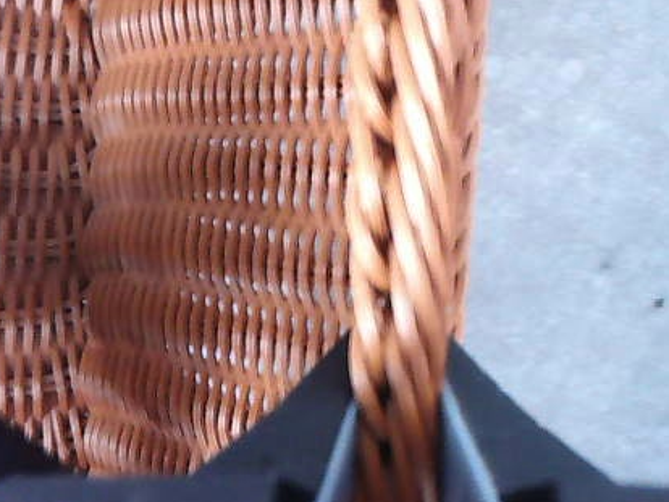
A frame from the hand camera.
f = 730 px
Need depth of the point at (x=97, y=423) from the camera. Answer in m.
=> Approx. 0.226 metres
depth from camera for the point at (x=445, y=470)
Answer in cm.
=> Approx. 10.1 centimetres
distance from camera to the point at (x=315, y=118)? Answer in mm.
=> Approx. 166 millimetres
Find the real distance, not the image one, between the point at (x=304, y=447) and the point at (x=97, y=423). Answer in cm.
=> Approx. 15.5 centimetres
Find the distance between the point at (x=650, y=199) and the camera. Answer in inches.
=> Approx. 11.2 inches
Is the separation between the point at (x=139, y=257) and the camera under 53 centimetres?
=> Yes
